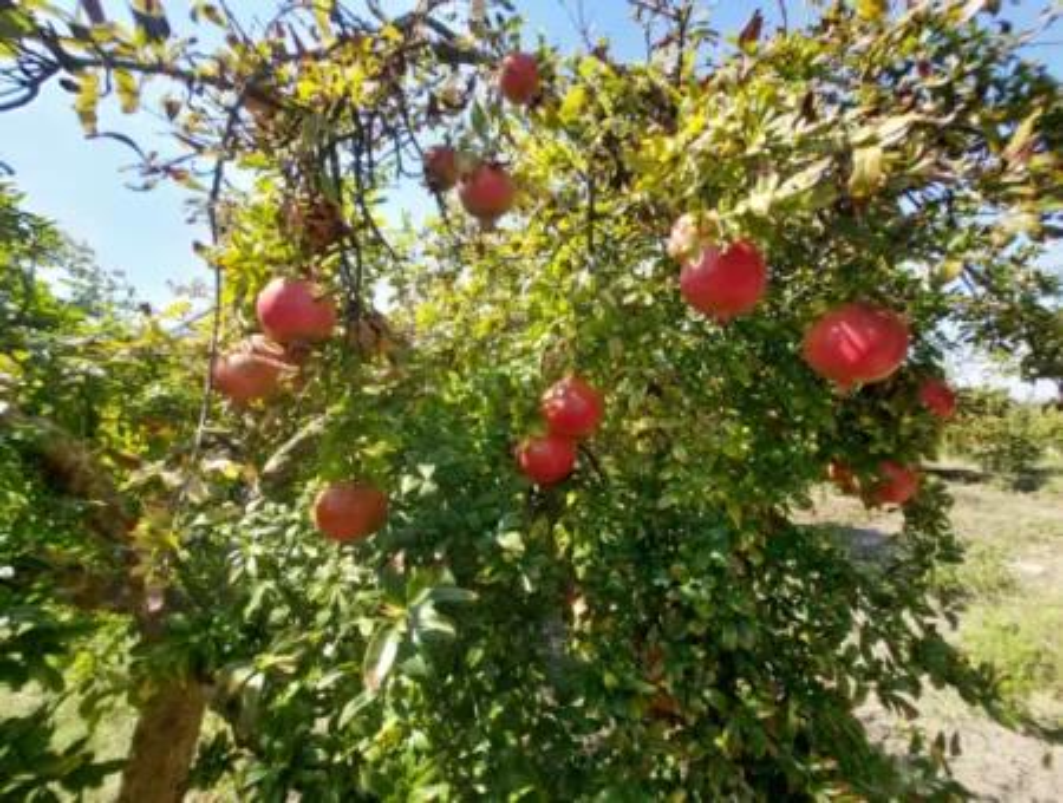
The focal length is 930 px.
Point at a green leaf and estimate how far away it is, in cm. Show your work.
Pixel: (381, 657)
Edge pixels: (369, 688), (393, 627)
Size in pixels = √((393 - 369)² + (688 - 627)²) = 66 px
Physical size ≈ 5.3 cm
Distance = focal length × physical size / size in pixels = 930 × 5.3 / 66 = 74.7 cm
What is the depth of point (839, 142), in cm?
74.1
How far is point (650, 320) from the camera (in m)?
1.009
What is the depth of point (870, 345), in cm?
86.8
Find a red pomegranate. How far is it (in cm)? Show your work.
Pixel: (856, 343)
Edge pixels: (804, 353), (905, 336)
Size in pixels = √((905 - 804)² + (353 - 336)²) = 102 px
Physical size ≈ 9.7 cm
Distance = focal length × physical size / size in pixels = 930 × 9.7 / 102 = 88.4 cm
